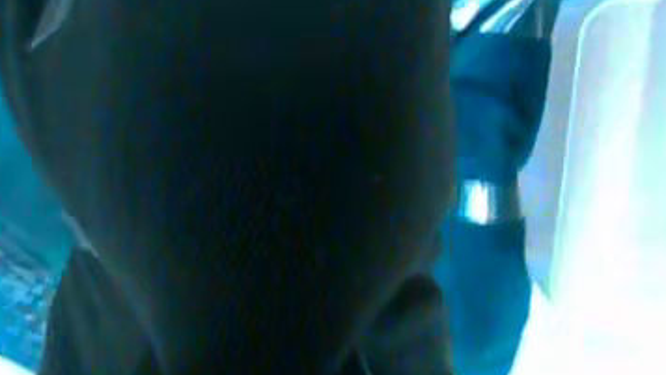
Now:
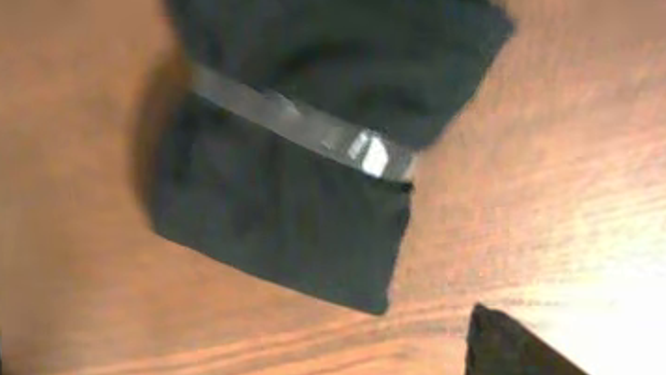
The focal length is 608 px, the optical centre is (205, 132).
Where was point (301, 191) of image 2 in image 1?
out of view
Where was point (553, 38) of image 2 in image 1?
out of view
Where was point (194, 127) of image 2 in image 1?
out of view
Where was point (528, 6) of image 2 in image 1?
out of view
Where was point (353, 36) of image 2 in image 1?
out of view
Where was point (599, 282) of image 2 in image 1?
out of view
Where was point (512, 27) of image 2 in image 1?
out of view
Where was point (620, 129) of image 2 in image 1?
out of view
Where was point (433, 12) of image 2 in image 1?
out of view
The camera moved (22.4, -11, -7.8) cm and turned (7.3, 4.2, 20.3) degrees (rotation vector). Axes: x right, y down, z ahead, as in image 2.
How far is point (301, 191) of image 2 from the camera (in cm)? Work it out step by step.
Match in image 1: out of view, so can't triangulate
Depth: about 27.2 cm
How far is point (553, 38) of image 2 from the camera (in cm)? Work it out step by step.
Match in image 1: out of view, so can't triangulate
Depth: about 25.8 cm
